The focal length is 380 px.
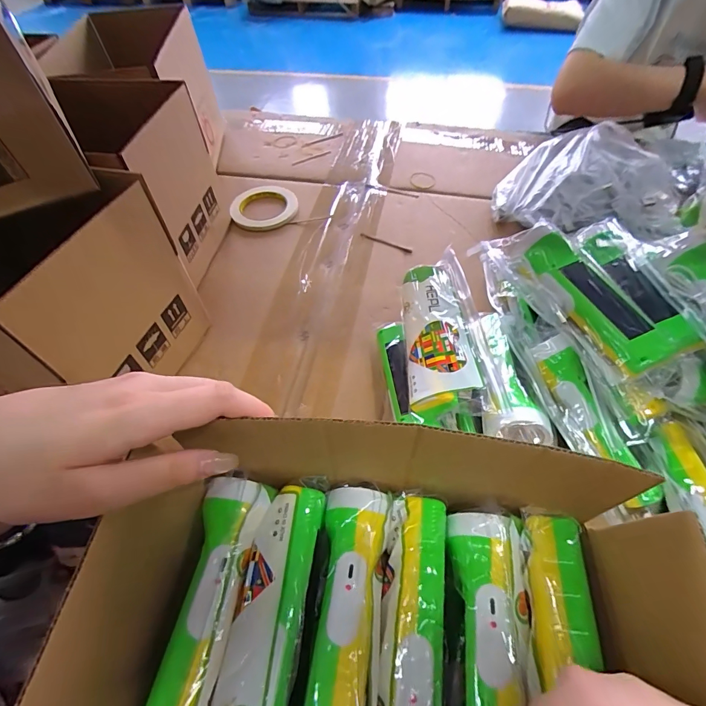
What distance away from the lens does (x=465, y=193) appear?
2.162 feet

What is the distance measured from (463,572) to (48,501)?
0.230 meters

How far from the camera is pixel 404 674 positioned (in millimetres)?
212

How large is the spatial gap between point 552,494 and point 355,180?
61.5cm

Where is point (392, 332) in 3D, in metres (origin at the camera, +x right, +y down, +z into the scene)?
(0.046, -0.024, 0.442)

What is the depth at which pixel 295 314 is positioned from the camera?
50.6 centimetres

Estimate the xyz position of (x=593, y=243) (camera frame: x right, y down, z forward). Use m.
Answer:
(0.264, -0.120, 0.420)

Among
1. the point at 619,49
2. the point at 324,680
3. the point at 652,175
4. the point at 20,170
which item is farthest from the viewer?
the point at 619,49

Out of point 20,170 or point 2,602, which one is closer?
point 2,602

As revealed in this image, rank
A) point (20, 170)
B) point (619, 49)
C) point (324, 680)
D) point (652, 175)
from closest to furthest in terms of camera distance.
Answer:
point (324, 680)
point (20, 170)
point (652, 175)
point (619, 49)

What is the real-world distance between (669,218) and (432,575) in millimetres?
558

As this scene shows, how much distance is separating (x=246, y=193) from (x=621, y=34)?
777 millimetres

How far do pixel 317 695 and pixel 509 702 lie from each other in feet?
0.339

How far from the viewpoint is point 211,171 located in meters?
0.555

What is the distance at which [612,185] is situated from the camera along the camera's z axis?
521mm

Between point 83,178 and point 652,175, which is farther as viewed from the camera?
point 652,175

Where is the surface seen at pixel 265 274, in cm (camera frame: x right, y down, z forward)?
(-12.8, -11.4, 55.6)

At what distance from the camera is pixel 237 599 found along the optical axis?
232mm

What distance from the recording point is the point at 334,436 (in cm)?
22.2

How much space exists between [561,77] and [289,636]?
0.878m

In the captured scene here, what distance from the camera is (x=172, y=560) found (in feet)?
0.798

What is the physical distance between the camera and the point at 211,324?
0.491m
